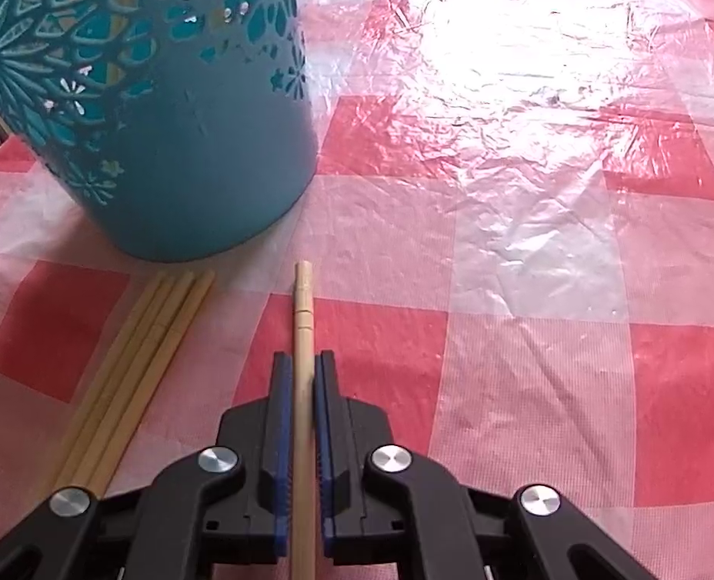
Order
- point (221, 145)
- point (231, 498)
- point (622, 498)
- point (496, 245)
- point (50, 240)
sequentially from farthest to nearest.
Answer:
1. point (50, 240)
2. point (496, 245)
3. point (221, 145)
4. point (622, 498)
5. point (231, 498)

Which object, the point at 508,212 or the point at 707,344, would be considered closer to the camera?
the point at 707,344

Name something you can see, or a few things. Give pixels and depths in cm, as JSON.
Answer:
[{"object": "table", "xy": [652, 215], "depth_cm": 14.3}]

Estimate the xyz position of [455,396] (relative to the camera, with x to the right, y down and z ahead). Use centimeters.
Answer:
(2.7, 2.8, 12.2)

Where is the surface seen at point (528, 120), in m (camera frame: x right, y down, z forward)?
(0.072, -0.068, 0.177)

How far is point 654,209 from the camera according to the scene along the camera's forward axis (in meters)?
0.144

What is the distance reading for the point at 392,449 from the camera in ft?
0.274

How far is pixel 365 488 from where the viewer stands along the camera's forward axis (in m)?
0.078

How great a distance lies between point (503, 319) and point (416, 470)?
66 mm

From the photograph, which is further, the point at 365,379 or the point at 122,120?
the point at 365,379

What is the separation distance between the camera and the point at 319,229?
6.32 inches

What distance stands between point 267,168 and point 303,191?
31mm

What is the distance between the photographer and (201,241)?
151 mm

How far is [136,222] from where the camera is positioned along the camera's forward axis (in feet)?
0.450

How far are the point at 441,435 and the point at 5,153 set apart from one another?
28.4 cm

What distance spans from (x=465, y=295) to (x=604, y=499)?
0.072 meters

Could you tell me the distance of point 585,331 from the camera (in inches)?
4.95

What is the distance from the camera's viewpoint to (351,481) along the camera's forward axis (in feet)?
0.260
